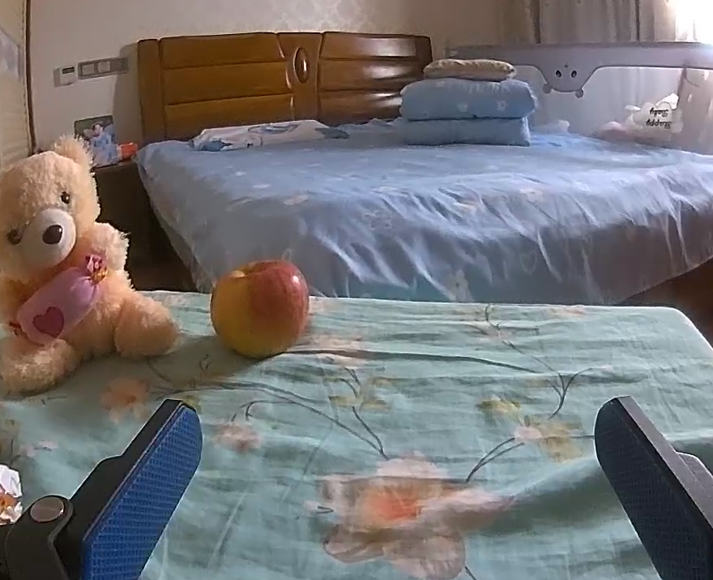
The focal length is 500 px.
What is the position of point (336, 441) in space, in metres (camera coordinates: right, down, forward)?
(-0.015, 0.105, 0.338)

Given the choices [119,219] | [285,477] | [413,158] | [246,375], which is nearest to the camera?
[285,477]

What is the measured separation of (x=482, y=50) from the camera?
2579mm

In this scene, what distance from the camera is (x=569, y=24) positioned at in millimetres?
2625

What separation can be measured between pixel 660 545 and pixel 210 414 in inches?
13.69

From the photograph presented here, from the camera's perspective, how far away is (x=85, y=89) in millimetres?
2021

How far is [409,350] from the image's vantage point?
44.8 cm

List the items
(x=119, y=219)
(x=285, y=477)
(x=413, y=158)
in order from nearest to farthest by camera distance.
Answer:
(x=285, y=477) < (x=413, y=158) < (x=119, y=219)

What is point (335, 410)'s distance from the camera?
37.4cm

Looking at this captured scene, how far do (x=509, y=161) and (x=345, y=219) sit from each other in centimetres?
81.9

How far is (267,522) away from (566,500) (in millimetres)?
175

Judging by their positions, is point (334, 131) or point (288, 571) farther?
point (334, 131)

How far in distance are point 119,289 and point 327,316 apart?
0.21 meters

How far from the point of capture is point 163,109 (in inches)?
85.85

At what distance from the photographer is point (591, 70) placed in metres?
1.95

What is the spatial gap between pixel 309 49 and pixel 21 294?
2.46m

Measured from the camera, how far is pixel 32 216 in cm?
35.8

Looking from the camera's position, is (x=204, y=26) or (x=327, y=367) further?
(x=204, y=26)

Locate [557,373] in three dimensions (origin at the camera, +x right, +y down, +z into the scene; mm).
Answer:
(167, 71, 390)

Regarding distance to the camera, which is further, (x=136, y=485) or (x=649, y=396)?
(x=649, y=396)

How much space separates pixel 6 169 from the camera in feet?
1.18

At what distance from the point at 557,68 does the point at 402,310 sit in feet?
7.01

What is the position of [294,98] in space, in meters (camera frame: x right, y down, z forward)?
(-0.340, -1.002, 2.494)
